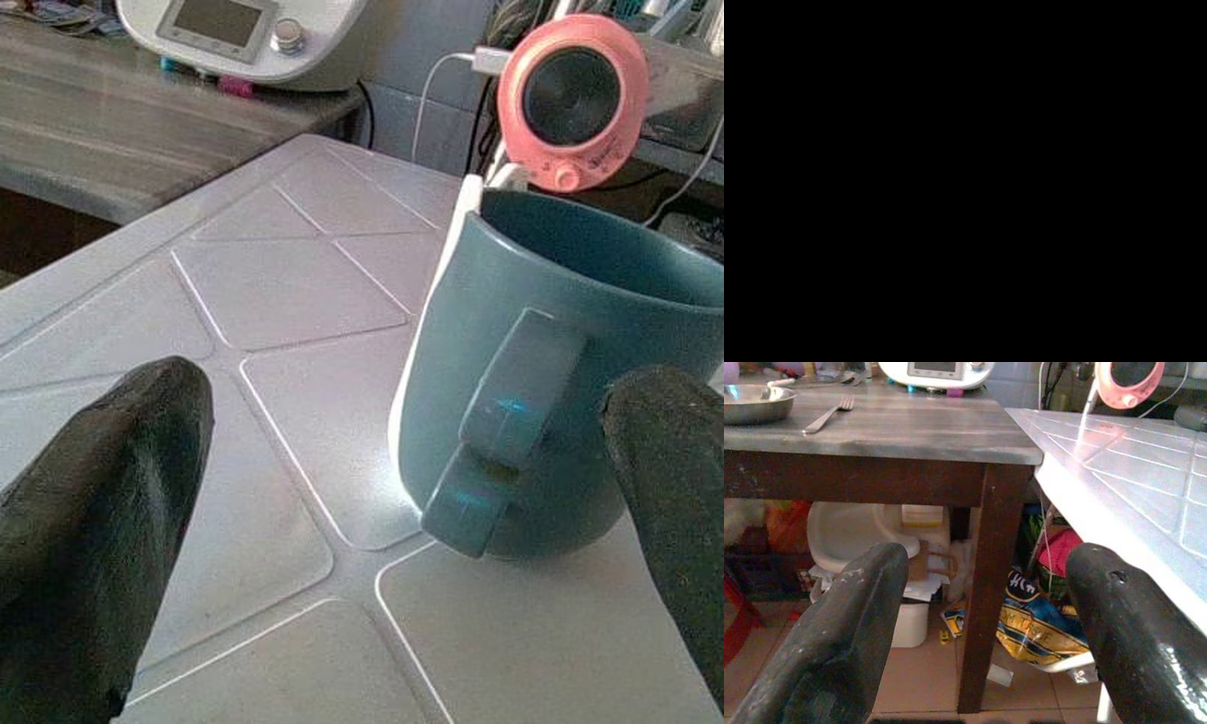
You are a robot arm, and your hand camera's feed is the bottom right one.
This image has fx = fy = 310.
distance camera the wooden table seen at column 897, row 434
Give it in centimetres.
That's 38.5 centimetres.
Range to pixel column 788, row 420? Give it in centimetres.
About 39.8 centimetres.
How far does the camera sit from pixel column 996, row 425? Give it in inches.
Looks like 18.4 inches.
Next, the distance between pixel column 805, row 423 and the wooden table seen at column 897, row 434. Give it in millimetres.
My estimate is 122 millimetres.
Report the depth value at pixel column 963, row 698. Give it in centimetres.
Somewhere near 74.1 centimetres.
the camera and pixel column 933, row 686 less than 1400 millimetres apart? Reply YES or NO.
YES
